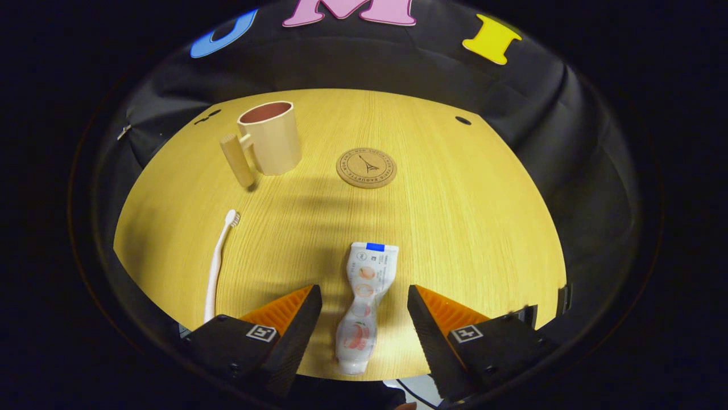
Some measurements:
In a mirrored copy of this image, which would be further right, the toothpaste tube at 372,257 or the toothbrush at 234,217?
The toothbrush
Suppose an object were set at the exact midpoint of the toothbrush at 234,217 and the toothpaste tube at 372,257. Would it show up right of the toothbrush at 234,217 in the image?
Yes
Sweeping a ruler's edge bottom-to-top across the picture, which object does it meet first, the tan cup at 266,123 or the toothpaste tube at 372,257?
The toothpaste tube
